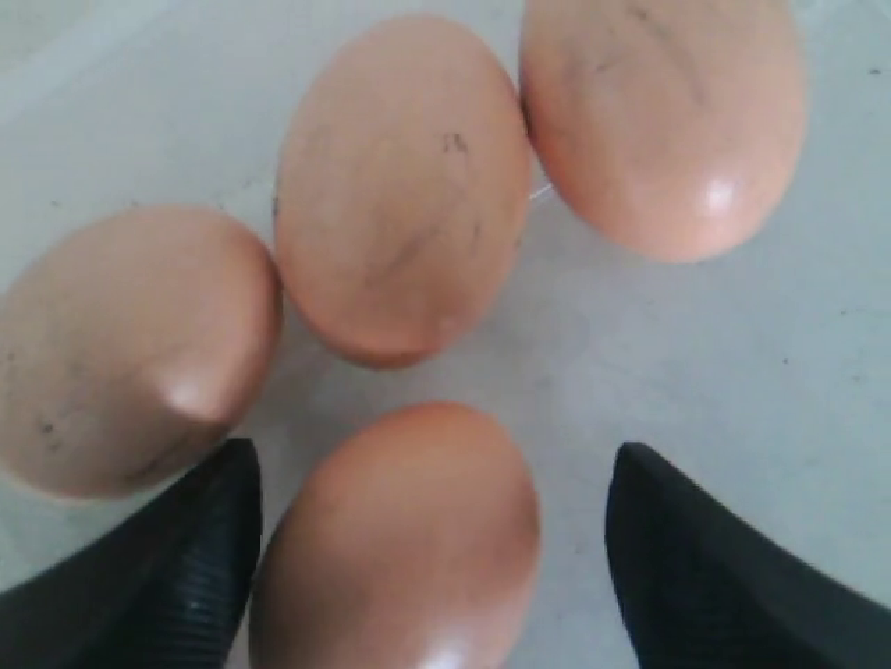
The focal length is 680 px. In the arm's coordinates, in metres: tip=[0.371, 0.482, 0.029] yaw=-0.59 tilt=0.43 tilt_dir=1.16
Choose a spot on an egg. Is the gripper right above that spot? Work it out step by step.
Egg: at (141, 328)
Going straight down, the gripper lands at: (440, 489)
Gap right in the picture ≈ -0.042 m
Gap up in the picture ≈ 0.026 m
Picture right, in the arm's axes = (cos(yaw), sin(yaw)) = (cos(-0.59), sin(-0.59)) = (0.831, -0.556)
Picture up, in the arm's axes = (-sin(yaw), cos(yaw)) = (0.556, 0.831)
Move = gap right · picture right + gap up · picture up = -0.042 · (0.831, -0.556) + 0.026 · (0.556, 0.831) = (-0.020, 0.045) m
Goal = tip + move = (0.371, 0.482) + (-0.020, 0.045) = (0.351, 0.527) m
Length of the move = √((-0.020)² + 0.045²) = 0.049 m
Lined up (within 0.02 m)? 0.049 ≥ 0.02, so no
